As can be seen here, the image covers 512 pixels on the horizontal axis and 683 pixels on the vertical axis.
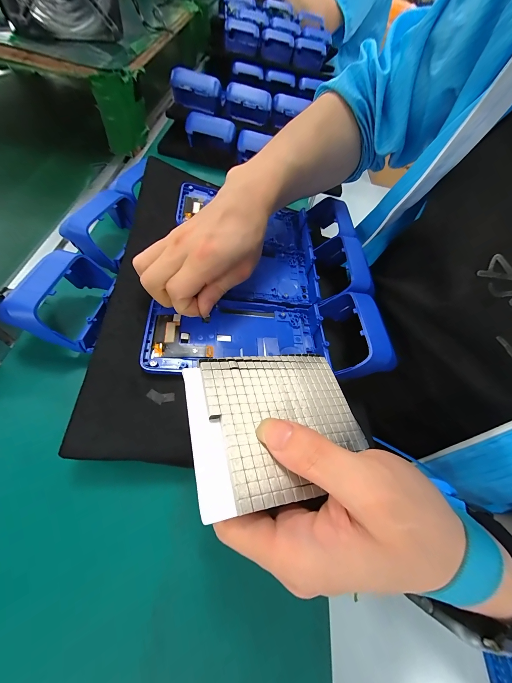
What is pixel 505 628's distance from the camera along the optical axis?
0.12 metres

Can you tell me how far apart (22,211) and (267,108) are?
468 mm

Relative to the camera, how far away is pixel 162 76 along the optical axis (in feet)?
2.18

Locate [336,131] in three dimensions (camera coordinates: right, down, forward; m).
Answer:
(0.084, -0.221, 0.270)

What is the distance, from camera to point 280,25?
0.64 metres

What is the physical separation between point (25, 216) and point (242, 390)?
21.54 inches

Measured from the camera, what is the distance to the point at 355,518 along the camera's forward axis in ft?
0.38

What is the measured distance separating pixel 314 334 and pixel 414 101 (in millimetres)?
242

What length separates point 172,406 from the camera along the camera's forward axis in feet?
0.67

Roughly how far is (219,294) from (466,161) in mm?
214

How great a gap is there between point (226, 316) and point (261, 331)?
0.127 feet

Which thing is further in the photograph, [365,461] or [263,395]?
[263,395]

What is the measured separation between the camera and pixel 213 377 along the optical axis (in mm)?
156

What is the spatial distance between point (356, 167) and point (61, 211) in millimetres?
502

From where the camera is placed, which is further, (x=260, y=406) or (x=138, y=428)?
(x=138, y=428)

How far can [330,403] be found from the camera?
18.2 centimetres

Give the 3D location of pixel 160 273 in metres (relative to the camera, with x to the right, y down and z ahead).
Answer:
(-0.079, -0.056, 0.213)

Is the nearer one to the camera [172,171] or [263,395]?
[263,395]

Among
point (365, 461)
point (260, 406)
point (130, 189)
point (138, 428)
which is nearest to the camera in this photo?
point (365, 461)

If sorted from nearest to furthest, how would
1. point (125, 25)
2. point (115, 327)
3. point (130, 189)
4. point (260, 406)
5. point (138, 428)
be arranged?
point (260, 406), point (138, 428), point (115, 327), point (130, 189), point (125, 25)

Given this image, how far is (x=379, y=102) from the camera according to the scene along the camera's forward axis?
10.15 inches

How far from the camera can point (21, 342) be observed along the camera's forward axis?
24.1 cm

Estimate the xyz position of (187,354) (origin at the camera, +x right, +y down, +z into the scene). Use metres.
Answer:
(-0.060, 0.011, 0.223)
